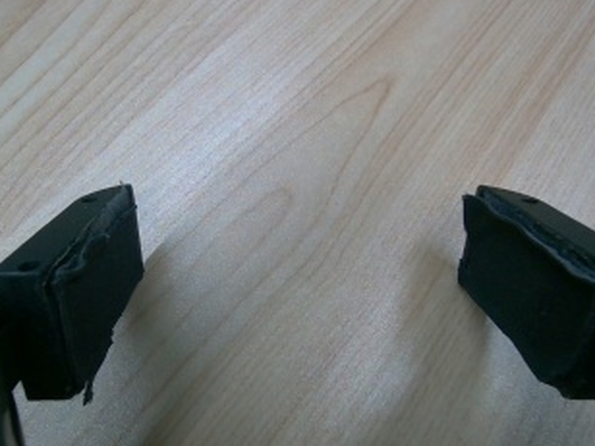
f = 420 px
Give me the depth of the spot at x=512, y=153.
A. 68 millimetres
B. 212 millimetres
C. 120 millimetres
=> C. 120 millimetres
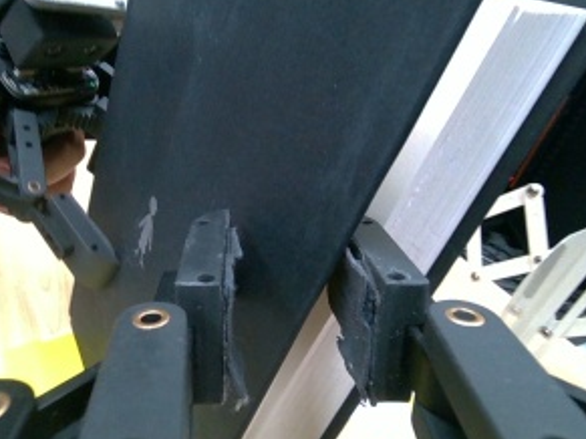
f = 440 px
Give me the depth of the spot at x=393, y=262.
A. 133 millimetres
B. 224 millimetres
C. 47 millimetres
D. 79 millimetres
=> D. 79 millimetres
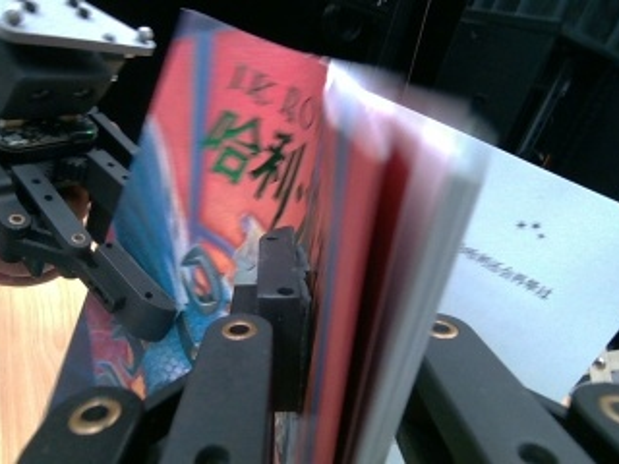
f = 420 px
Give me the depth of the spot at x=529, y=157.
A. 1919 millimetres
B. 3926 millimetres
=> A. 1919 millimetres
